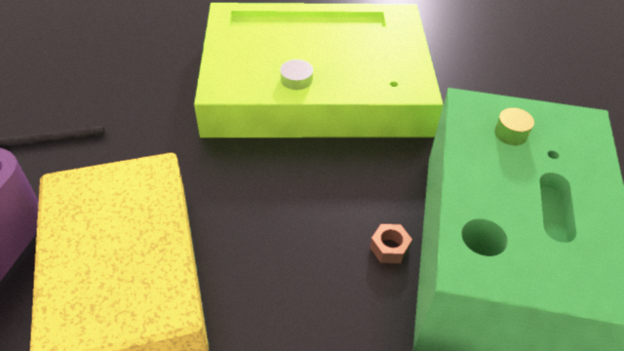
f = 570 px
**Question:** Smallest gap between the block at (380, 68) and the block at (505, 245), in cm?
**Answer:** about 1.7 centimeters

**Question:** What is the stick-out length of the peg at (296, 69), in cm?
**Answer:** about 0.7 centimeters

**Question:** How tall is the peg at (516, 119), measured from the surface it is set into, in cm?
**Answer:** about 0.9 centimeters

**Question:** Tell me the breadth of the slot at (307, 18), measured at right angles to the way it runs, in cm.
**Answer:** about 1.6 centimeters

